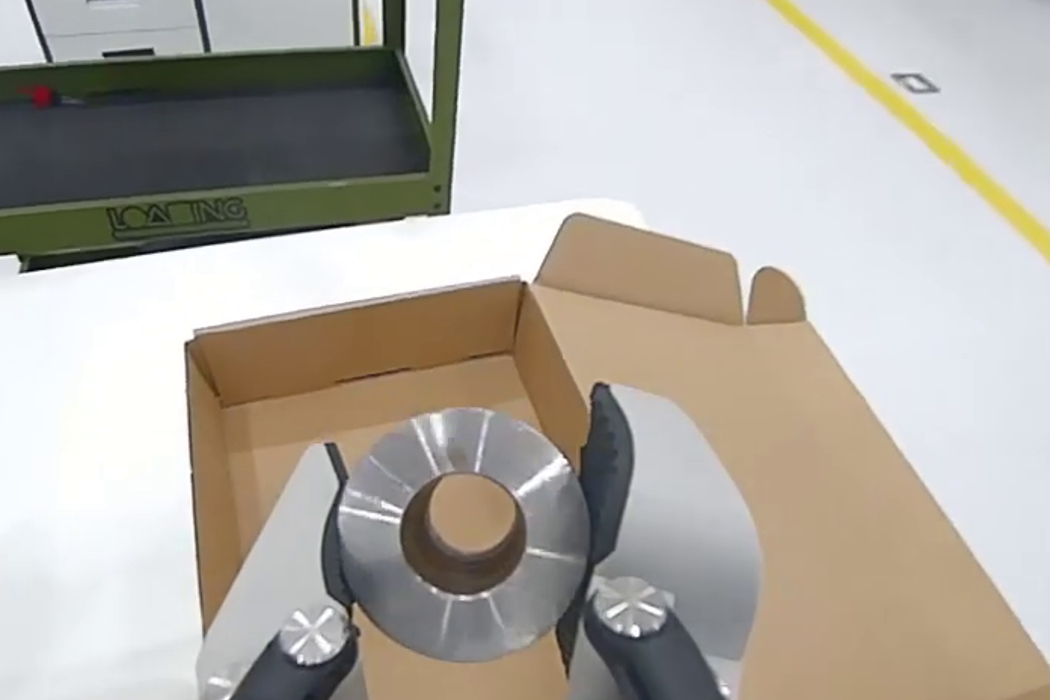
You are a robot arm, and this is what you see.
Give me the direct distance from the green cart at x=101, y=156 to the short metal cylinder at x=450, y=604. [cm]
roughly 103.7 cm

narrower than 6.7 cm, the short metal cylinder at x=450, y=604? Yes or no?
yes

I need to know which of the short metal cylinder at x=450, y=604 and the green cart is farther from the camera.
the green cart

